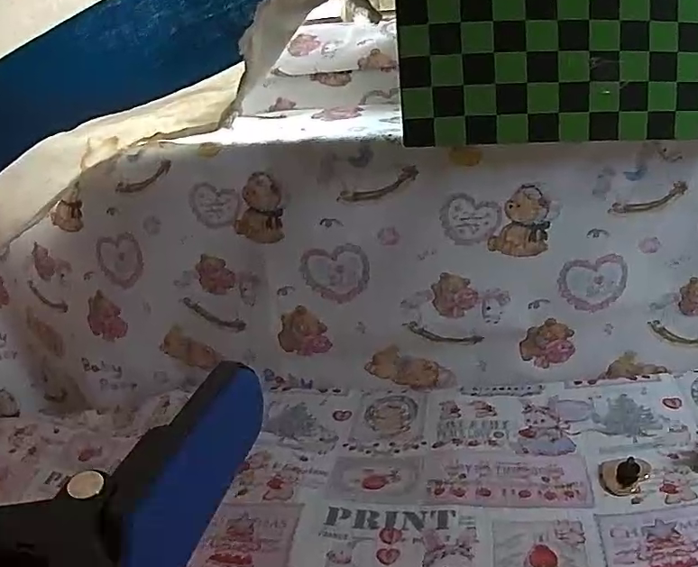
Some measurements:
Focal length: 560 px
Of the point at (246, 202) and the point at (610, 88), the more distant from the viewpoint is the point at (246, 202).
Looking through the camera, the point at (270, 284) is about 297 millimeters away.
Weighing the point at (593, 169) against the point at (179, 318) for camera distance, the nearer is the point at (593, 169).
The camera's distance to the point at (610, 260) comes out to 255 millimeters.
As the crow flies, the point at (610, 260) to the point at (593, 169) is 50 millimeters.
